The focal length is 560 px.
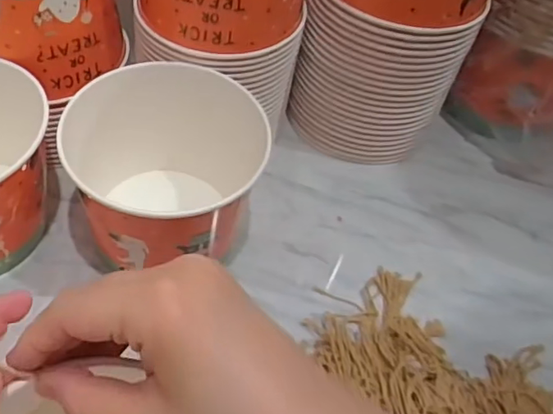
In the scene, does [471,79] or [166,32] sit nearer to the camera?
[166,32]

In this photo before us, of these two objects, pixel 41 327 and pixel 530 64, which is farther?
pixel 530 64

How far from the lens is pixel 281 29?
0.481 m

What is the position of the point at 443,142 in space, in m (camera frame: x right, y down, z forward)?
(0.179, -0.075, 0.647)

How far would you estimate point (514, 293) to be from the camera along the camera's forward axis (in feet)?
1.832

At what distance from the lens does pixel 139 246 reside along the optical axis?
1.403 feet

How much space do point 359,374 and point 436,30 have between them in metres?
0.290

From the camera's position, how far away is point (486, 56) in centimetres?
59.4

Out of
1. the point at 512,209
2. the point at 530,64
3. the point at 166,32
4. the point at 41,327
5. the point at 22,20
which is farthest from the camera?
the point at 512,209

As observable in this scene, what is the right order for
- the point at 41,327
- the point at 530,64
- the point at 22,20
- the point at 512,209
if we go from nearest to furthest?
the point at 41,327 → the point at 22,20 → the point at 530,64 → the point at 512,209

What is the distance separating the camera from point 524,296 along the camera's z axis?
0.559 m

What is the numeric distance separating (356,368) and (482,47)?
0.347m

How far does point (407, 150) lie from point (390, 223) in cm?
9.4

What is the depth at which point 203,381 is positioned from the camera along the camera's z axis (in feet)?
0.689

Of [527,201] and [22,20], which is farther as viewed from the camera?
[527,201]

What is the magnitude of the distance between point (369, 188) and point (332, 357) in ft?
0.667

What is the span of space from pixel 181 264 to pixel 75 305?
4.4cm

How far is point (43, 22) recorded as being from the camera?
42.5cm

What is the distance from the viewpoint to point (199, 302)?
214 millimetres

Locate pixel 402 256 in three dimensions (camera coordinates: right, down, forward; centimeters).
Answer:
(11.1, 4.1, 55.2)

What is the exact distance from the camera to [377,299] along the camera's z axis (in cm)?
52.4

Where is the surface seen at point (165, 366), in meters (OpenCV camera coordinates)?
(-0.042, 0.057, 0.209)

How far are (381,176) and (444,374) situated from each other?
21.4 centimetres
